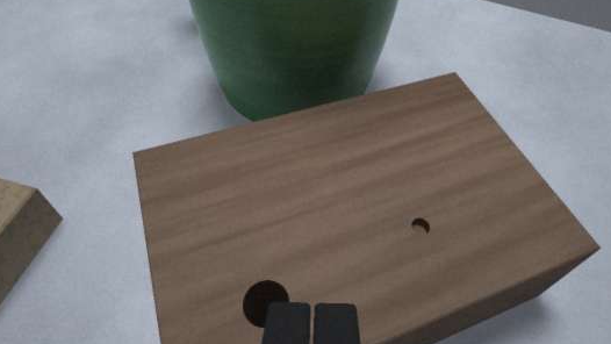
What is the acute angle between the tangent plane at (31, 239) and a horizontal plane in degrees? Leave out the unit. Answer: 90
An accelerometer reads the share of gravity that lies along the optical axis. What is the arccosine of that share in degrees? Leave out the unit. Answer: 34
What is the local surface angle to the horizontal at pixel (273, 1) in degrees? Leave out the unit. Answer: 88
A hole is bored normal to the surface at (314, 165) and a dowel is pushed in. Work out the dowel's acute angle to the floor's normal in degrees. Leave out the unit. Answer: 0
